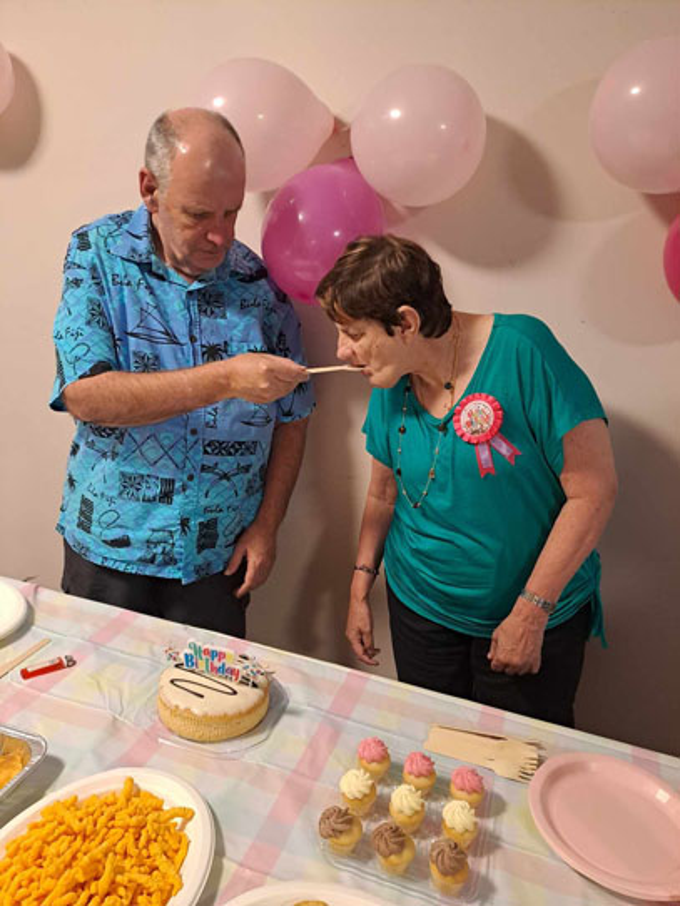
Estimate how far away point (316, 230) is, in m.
1.43
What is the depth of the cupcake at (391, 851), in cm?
77.1
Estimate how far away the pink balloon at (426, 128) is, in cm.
129.1
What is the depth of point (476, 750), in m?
0.96
